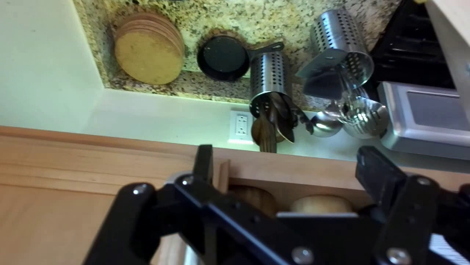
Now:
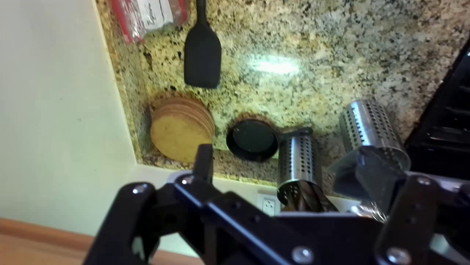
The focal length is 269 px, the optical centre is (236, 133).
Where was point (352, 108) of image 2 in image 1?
[323, 19]
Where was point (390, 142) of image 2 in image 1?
[357, 48]
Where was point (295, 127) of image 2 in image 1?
[266, 42]
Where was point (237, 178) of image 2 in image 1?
[210, 97]
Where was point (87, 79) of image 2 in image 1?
out of view
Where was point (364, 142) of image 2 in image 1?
[333, 48]
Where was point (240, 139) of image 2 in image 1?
[211, 58]
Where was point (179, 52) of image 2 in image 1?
out of view
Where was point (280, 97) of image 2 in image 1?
[251, 9]
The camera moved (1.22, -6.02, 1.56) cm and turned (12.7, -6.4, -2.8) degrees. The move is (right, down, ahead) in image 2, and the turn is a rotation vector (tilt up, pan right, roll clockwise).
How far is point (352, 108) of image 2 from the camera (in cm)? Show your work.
Same point in image 1: (323, 19)
Lens distortion: small
Without the rotation = (323, 19) rotated by (-12.7, 6.4, 2.8) degrees = (355, 86)
Parallax in y = 86 - 108 = -22 px
Pixels from centre = 86 - 133 = -47 px
Depth = (focal length · move down - pixels from centre · move ahead) / parallax = (269 · (-6.02) - (-47) · 1.56) / (-22) = (-1619.38 - (-73.32)) / (-22) = -1546.06 / (-22) = 70.3 cm
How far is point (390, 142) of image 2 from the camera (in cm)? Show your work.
Same point in image 1: (357, 48)
Lens distortion: small
Without the rotation = (357, 48) rotated by (-12.7, 6.4, 2.8) degrees = (392, 114)
Parallax in y = 114 - 142 = -28 px
Pixels from centre = 114 - 133 = -19 px
Depth = (focal length · move down - pixels from centre · move ahead) / parallax = (269 · (-6.02) - (-19) · 1.56) / (-28) = (-1619.38 - (-29.64)) / (-28) = -1589.74 / (-28) = 56.8 cm
